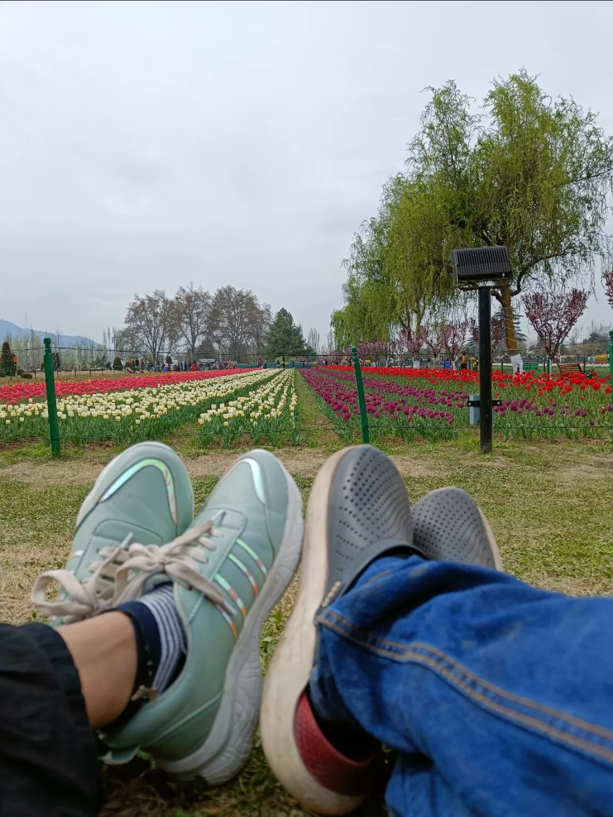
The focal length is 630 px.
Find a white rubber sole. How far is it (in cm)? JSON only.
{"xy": [246, 669], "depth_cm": 46.3}
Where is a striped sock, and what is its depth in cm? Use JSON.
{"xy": [160, 632], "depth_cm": 42.2}
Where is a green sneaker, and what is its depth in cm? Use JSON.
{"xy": [216, 619], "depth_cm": 45.0}
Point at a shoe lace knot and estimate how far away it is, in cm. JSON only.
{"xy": [130, 575], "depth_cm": 48.6}
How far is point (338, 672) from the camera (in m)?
0.371
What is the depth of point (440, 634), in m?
0.342
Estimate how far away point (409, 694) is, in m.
0.337
